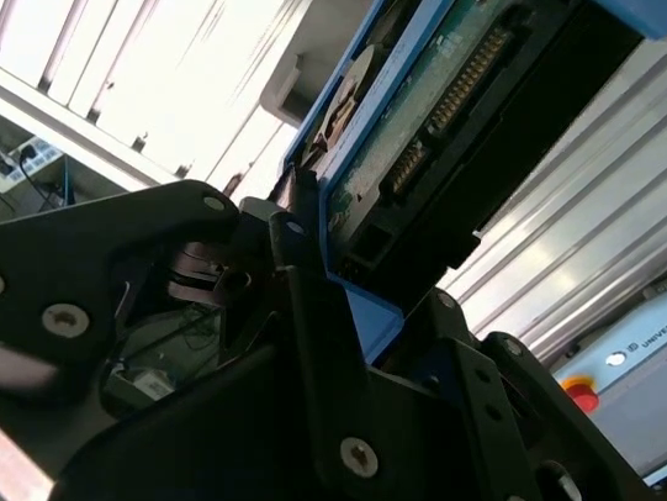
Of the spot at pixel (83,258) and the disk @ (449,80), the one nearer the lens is the spot at pixel (83,258).
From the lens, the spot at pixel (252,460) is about 0.06 m away.
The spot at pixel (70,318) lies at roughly 0.07 m from the camera.
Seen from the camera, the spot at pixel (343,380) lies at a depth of 0.08 m.
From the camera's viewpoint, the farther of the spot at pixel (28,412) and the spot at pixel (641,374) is the spot at pixel (641,374).
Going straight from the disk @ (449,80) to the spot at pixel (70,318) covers 0.09 m.
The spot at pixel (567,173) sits 0.41 m from the camera.
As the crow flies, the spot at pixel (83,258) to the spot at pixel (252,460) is 0.04 m.
